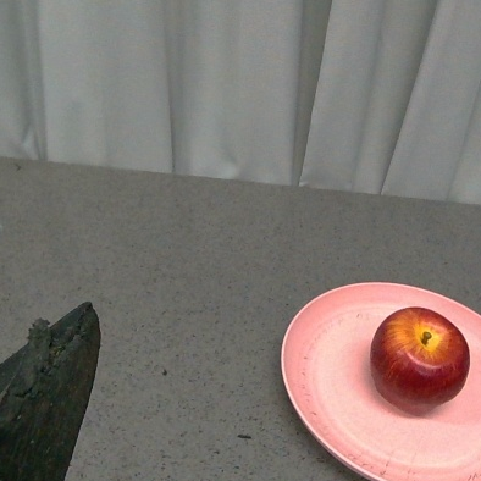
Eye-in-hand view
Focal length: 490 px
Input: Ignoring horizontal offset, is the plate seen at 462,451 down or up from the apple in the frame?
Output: Down
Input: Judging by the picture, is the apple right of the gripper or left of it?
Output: Right
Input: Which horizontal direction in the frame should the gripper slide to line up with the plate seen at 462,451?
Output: Right
